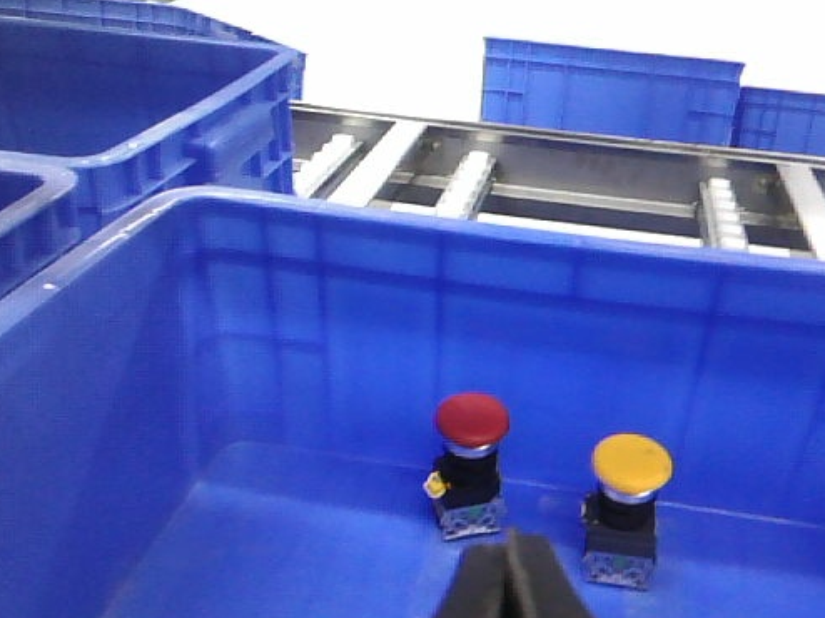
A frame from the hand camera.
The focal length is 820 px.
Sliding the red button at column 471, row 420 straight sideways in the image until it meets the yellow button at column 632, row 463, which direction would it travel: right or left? right
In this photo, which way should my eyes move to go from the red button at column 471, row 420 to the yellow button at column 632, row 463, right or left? right
